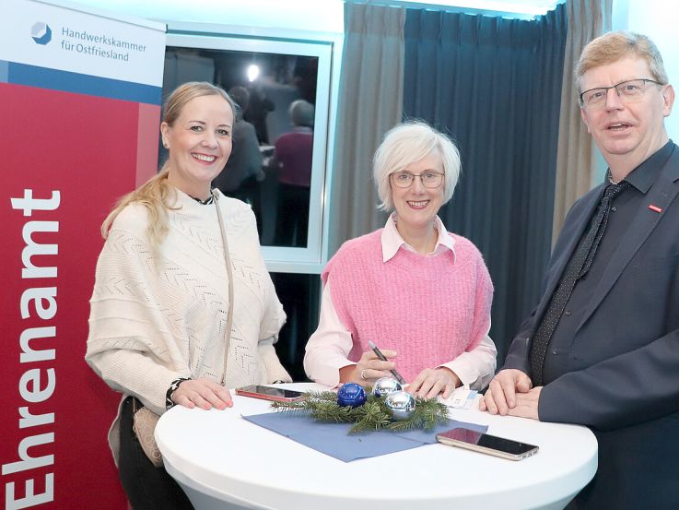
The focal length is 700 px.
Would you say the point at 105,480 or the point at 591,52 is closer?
the point at 591,52

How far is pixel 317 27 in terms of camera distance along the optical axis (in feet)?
13.5

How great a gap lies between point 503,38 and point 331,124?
1102 millimetres

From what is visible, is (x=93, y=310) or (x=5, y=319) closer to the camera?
(x=93, y=310)

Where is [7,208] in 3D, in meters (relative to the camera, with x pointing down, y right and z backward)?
(-0.16, -1.11, -2.42)

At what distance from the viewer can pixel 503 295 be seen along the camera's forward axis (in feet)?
13.1

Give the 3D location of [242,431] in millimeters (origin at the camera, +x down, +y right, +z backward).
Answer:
(325, -178, -1304)

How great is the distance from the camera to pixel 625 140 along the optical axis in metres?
1.53

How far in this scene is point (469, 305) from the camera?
2083 millimetres

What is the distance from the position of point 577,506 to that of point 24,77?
219 centimetres

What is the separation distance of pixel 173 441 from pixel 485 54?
329cm

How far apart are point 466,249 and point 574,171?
157 centimetres

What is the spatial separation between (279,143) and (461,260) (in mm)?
2283

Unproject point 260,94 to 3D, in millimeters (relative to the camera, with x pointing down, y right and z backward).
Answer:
(-946, -465, -4161)

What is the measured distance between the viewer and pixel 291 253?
4.24m

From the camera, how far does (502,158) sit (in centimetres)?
400

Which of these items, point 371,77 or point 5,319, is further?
point 371,77

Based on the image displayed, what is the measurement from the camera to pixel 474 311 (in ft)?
6.94

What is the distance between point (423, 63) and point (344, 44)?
1.50 feet

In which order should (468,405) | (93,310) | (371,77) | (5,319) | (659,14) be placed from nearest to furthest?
(468,405) < (93,310) < (5,319) < (659,14) < (371,77)

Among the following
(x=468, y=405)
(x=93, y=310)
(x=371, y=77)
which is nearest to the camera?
(x=468, y=405)

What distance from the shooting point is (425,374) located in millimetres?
1716

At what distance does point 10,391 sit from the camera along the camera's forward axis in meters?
2.44
